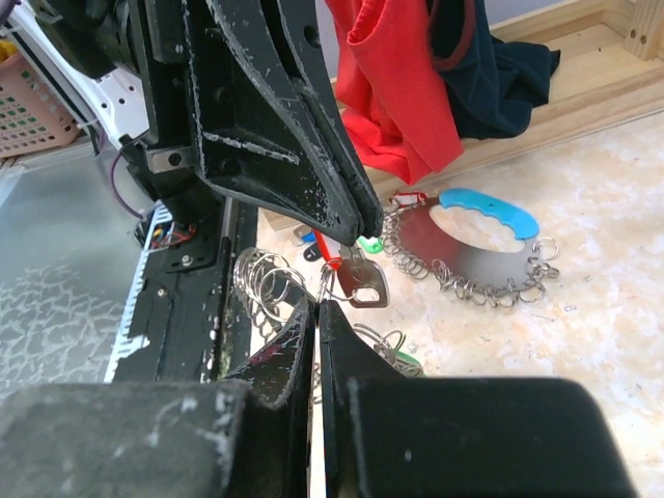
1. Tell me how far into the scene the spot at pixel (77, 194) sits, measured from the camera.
700 mm
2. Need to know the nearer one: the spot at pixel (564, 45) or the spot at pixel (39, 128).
the spot at pixel (564, 45)
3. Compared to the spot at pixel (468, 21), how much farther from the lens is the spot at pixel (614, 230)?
93 mm
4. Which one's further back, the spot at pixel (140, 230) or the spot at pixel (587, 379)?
the spot at pixel (140, 230)
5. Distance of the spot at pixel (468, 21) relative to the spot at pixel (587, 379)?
299 mm
